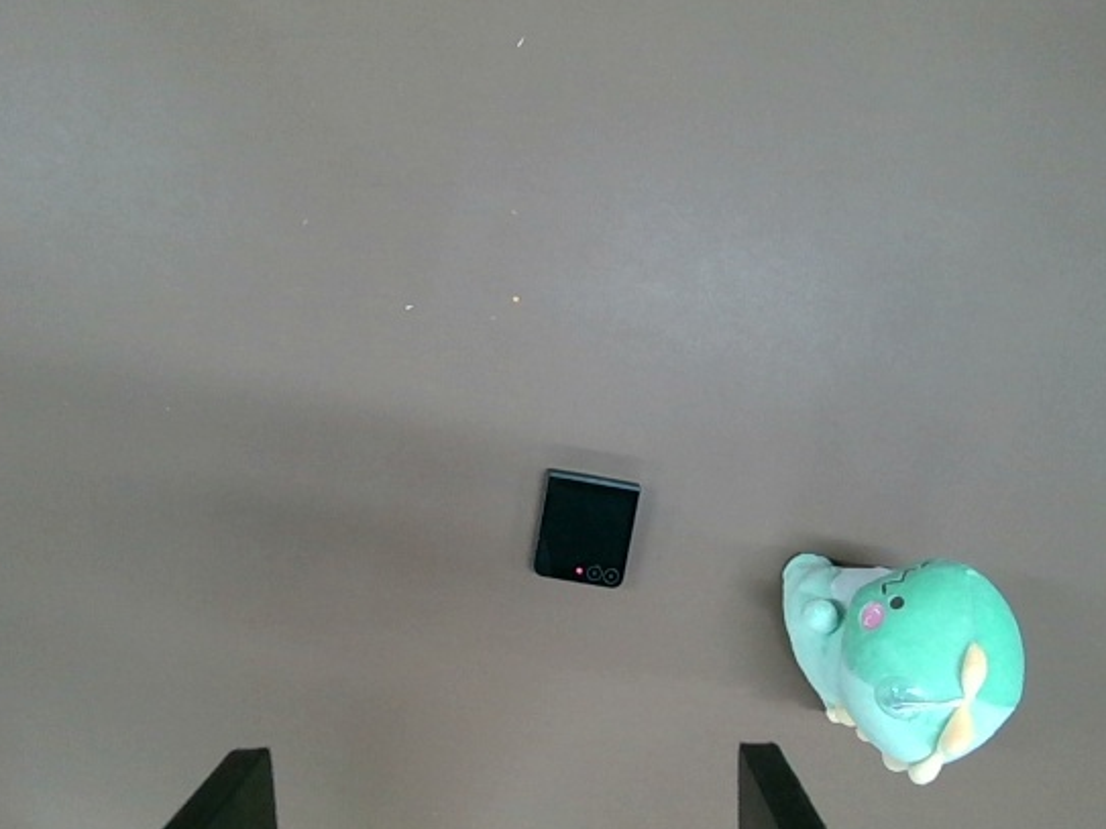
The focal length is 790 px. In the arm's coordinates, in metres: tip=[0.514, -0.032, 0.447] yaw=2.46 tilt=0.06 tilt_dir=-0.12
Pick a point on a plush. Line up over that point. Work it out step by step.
Plush: at (909, 654)
Where the gripper would land: (568, 465)
Error right in the image ≈ 0.201 m
Error up in the image ≈ -0.089 m
Image right, in the arm's axes = (cos(yaw), sin(yaw)) = (cos(2.46), sin(2.46)) = (-0.777, 0.630)
Image up, in the arm's axes = (-sin(yaw), cos(yaw)) = (-0.630, -0.777)
Move = error right × image right + error up × image up = 0.201 × (-0.777, 0.630) + (-0.089) × (-0.630, -0.777) = (-0.100, 0.196) m
Target = tip + move = (0.514, -0.032) + (-0.100, 0.196) = (0.414, 0.164) m
Distance to move = √((-0.100)² + 0.196²) = 0.220 m
Lined up before the move (within 0.02 m)? 0.220 ≥ 0.02, so no
